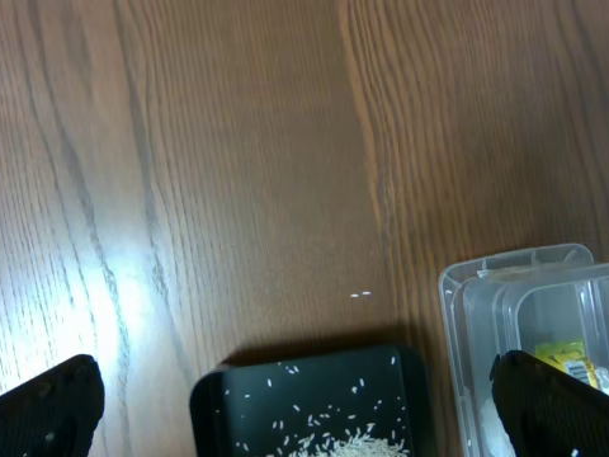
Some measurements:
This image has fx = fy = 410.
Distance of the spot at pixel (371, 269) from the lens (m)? It's roughly 0.368 m from the lens.
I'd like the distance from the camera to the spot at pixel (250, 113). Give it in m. Roughly 0.362 m.
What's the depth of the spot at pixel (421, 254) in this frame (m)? 0.371 m from the camera.
